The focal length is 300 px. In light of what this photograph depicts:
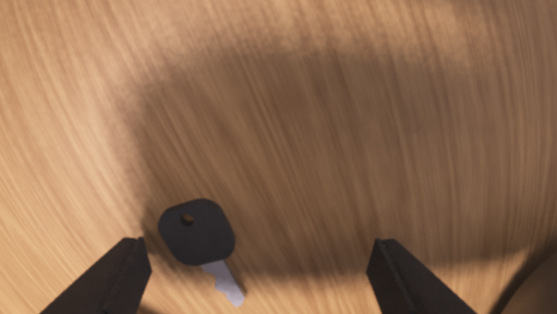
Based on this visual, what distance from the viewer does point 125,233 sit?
78 mm

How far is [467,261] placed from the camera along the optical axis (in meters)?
0.089

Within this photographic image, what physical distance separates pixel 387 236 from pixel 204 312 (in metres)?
0.066

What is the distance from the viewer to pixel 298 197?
7.6cm

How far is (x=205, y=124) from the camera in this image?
6.8 cm

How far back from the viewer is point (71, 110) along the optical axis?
2.55 inches

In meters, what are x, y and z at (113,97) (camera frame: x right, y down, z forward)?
(-0.040, -0.015, 0.065)

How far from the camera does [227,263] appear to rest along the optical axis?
0.082m

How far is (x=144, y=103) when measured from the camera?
66mm

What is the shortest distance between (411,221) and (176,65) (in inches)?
3.00

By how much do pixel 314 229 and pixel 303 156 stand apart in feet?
0.071

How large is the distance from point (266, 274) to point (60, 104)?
77 millimetres

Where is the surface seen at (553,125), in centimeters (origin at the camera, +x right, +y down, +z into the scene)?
(9.5, -1.2, 7.2)

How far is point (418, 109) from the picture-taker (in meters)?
0.069
